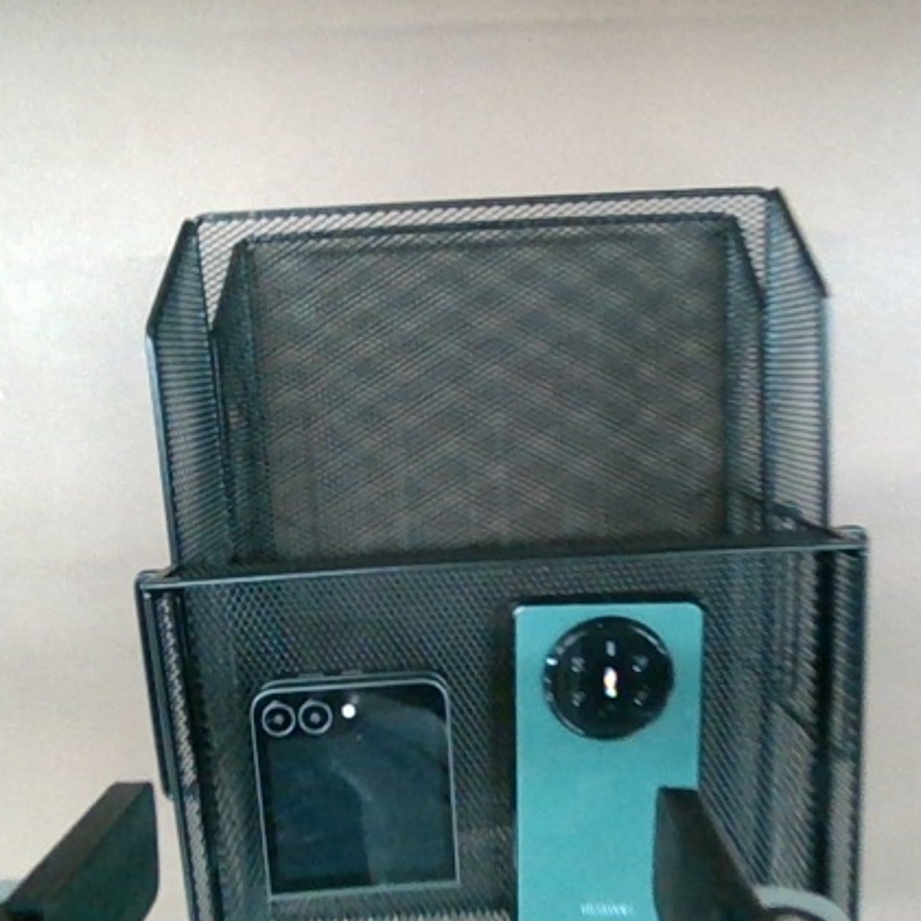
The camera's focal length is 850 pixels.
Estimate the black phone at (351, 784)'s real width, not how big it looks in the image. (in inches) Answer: roughly 2.8 in
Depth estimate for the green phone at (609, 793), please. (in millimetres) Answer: roughly 314 mm
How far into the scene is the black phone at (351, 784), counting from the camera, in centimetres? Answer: roughly 31.0 cm
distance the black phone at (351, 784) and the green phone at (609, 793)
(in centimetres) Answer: roughly 9.6 cm
